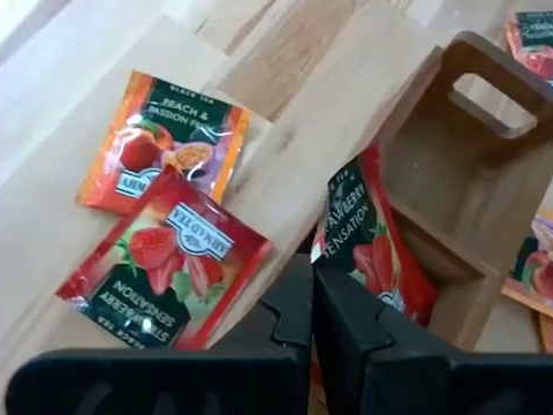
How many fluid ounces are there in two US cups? 16 fluid ounces
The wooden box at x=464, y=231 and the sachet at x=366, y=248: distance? 8.2 centimetres
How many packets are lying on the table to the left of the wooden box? There are two packets on the table to the left of the box.
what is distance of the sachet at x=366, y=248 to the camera 13.1 centimetres
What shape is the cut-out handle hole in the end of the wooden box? A rounded oblong slot
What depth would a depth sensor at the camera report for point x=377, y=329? 6.4 centimetres
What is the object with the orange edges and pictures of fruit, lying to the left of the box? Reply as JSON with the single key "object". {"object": "peach and passion fruit tea sachet"}
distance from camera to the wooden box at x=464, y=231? 18.5 centimetres
